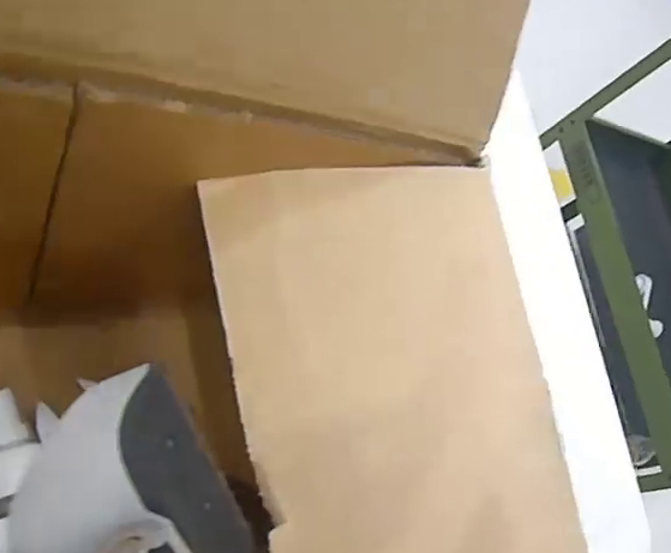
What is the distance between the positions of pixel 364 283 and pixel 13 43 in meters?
0.12

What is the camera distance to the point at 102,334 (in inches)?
12.36

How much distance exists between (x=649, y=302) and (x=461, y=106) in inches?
35.02

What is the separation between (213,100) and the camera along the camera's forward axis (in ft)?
0.67

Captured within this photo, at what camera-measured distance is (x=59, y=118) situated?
194mm

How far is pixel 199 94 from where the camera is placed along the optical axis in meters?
0.20

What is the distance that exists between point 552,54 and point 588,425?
1835mm

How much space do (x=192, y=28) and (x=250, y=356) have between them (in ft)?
0.33

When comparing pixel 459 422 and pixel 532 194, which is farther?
pixel 532 194

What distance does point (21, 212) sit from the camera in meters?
0.23

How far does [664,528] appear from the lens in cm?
136.9

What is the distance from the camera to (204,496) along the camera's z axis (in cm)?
10.0

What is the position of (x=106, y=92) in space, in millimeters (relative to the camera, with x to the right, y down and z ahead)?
(-63, -51, 191)

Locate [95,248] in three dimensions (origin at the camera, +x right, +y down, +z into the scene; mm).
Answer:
(-96, -10, 266)

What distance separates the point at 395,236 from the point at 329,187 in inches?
1.23

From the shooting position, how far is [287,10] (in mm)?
204

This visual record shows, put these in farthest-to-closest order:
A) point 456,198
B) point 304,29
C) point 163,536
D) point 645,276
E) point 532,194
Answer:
point 645,276 > point 532,194 > point 456,198 > point 304,29 > point 163,536

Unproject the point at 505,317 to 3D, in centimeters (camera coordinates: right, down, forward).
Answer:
(6.9, 1.6, 23.2)

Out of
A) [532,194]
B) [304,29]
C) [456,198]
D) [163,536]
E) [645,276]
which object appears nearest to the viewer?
[163,536]

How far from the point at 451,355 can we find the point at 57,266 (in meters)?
0.17

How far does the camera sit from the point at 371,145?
23.5cm

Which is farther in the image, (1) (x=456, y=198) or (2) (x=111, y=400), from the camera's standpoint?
(1) (x=456, y=198)

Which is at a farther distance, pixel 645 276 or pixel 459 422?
pixel 645 276
